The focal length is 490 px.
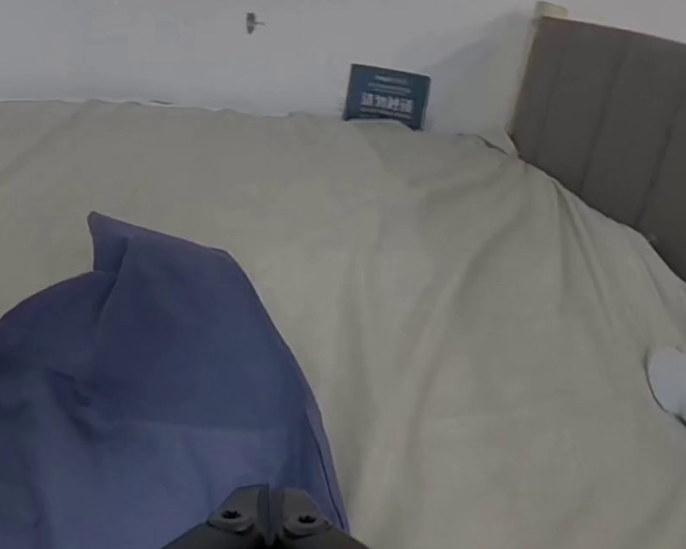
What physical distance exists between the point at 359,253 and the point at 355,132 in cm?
50.1

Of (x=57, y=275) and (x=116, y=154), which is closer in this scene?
(x=57, y=275)

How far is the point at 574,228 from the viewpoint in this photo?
58.3cm

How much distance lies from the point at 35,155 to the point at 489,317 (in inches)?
23.11

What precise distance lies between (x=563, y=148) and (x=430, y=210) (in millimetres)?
378

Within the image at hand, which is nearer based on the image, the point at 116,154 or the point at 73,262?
the point at 73,262

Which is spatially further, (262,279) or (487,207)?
(487,207)

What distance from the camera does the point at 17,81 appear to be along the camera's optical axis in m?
0.873

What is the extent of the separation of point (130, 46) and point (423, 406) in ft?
3.132

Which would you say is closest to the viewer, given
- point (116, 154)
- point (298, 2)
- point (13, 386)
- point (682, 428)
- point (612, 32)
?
point (13, 386)

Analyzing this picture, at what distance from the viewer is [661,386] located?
0.351m

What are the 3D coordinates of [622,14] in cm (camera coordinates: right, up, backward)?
(71.2, 63.0, -97.9)

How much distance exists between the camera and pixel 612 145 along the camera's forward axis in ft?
2.124

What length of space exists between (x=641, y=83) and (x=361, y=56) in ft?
1.916

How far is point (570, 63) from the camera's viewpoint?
768 mm

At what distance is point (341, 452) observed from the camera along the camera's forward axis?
0.266 metres

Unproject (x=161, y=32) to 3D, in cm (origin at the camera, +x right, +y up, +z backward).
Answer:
(-36.4, 51.4, -88.9)

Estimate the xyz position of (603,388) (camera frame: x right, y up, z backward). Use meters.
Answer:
(0.209, -0.088, -0.348)

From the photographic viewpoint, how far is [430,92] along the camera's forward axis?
40.85 inches

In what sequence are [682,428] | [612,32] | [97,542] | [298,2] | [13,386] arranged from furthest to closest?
1. [298,2]
2. [612,32]
3. [682,428]
4. [13,386]
5. [97,542]

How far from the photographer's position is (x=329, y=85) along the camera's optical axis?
1.005 meters

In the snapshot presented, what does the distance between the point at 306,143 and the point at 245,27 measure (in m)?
0.368

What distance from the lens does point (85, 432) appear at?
0.697 feet
